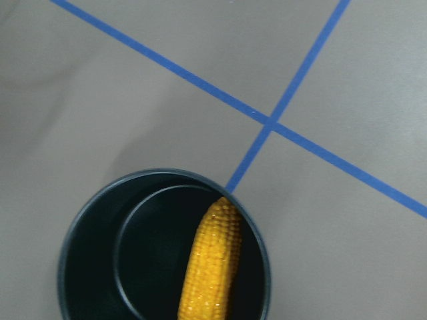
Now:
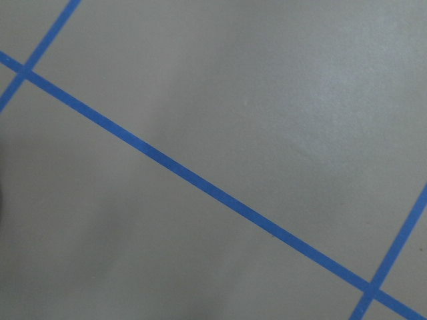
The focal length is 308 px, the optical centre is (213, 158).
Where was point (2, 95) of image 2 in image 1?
[253, 147]
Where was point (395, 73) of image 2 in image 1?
out of view
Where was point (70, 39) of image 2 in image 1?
[314, 92]
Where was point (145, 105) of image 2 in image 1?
[395, 154]
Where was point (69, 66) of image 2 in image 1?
[315, 117]
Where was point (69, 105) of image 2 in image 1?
[318, 155]
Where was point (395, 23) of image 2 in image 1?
out of view
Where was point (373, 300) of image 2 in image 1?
out of view
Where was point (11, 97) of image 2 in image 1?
[262, 148]
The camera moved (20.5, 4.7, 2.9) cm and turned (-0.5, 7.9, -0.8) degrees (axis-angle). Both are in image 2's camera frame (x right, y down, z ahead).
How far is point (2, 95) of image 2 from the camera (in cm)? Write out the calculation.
In image 1: (253, 147)
Lens distortion: small
With the camera's turn undone = (253, 147) rotated by (0.5, -7.9, 0.8) degrees = (210, 145)
Disparity in x = 210 - 2 = 208 px
Pixels from centre = 210 - 213 = -3 px
Depth = (focal length × move right - pixels from centre × move ahead) / disparity = (308 × 20.5 - (-3) × 2.9) / 208 = (6314 - (-8.7)) / 208 = 6322.7 / 208 = 30.4 cm
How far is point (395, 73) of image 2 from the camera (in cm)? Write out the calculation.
In image 1: out of view, so can't triangulate
Depth ≈ 30.2 cm
